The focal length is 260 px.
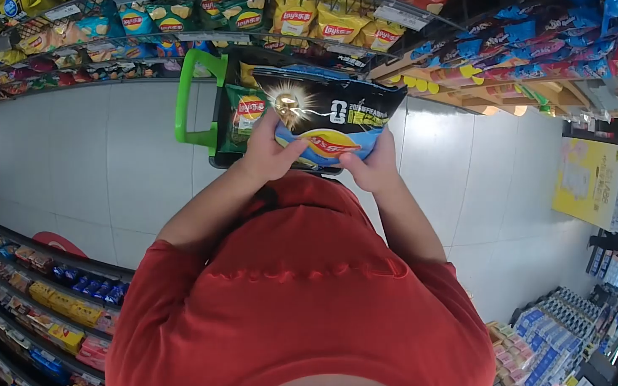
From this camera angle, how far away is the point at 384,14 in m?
0.365

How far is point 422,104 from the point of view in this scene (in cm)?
140.2

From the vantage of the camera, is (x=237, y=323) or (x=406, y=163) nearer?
(x=237, y=323)

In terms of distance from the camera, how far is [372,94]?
247mm

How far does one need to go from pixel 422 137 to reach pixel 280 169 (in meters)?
1.348

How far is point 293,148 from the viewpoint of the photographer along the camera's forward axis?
32.6 cm

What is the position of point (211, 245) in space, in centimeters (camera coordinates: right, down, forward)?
(-13.0, 7.2, 32.6)

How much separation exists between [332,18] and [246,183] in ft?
1.432

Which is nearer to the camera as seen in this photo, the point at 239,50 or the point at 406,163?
the point at 239,50

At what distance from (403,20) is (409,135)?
115.1cm

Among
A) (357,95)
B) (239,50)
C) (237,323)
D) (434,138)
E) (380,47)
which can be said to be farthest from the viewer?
(434,138)

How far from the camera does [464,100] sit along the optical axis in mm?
1293

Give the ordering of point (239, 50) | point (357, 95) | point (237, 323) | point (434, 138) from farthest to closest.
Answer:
point (434, 138), point (239, 50), point (357, 95), point (237, 323)

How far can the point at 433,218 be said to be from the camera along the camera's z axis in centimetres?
160.2

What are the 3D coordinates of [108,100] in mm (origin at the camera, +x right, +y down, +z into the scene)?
(-1181, -530, 1117)

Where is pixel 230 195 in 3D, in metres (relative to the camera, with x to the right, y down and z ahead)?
(-0.115, 0.005, 0.369)

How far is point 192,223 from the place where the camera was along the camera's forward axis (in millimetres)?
344

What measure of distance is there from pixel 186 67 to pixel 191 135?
0.168 meters

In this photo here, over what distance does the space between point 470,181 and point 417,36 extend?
4.596ft

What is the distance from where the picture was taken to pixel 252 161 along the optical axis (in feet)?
1.183

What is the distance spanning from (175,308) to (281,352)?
0.114 metres

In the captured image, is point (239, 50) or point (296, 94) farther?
point (239, 50)

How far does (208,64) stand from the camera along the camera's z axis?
0.566 m
